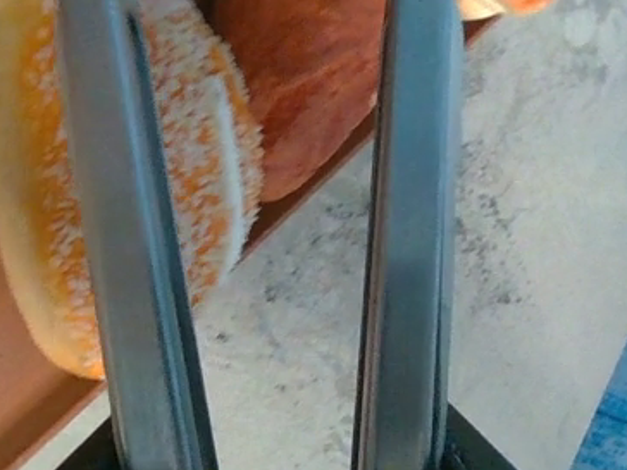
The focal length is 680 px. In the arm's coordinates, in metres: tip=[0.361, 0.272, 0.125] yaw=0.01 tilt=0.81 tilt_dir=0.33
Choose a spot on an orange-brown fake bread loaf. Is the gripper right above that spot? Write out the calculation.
Orange-brown fake bread loaf: at (211, 131)
Where the gripper would land: (41, 293)
Offset right in the picture ≈ 0.035 m
Offset up in the picture ≈ 0.034 m
Picture right, in the arm's axes = (cos(yaw), sin(yaw)) = (cos(0.01), sin(0.01)) = (1.000, 0.010)
Picture up, in the arm's axes = (-sin(yaw), cos(yaw)) = (-0.010, 1.000)
Move = offset right * picture right + offset up * picture up = 0.035 * (1.000, 0.010) + 0.034 * (-0.010, 1.000) = (0.035, 0.034) m
New position = tip + move = (0.361, 0.272) + (0.035, 0.034) = (0.396, 0.306) m
Distance to move = sqrt(0.035^2 + 0.034^2) = 0.049 m
Lined up (within 0.02 m)? 0.049 >= 0.02, so no
